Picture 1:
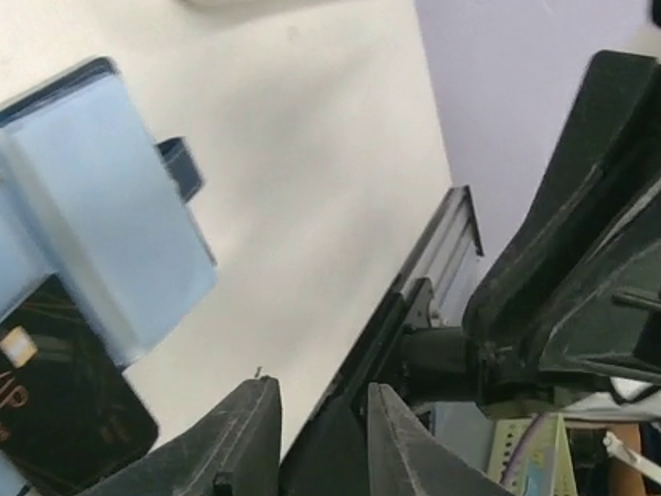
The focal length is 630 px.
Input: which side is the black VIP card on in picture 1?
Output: left
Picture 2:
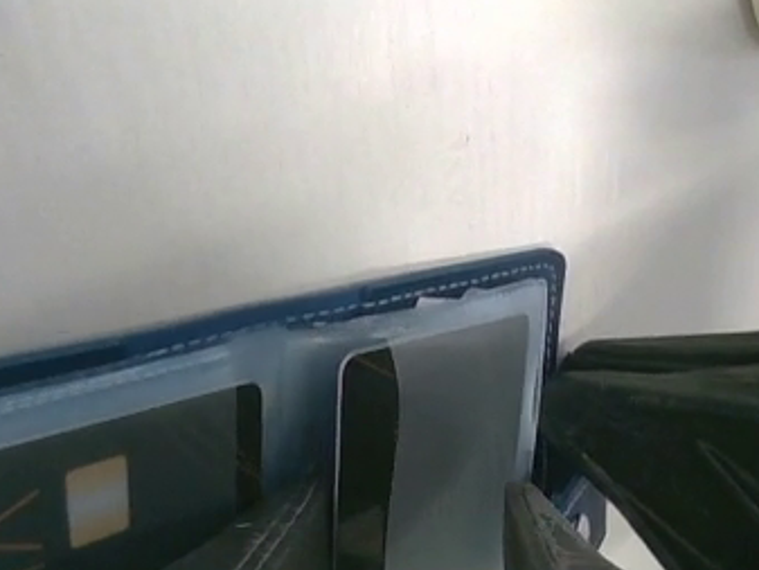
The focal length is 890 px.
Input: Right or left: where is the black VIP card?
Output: left
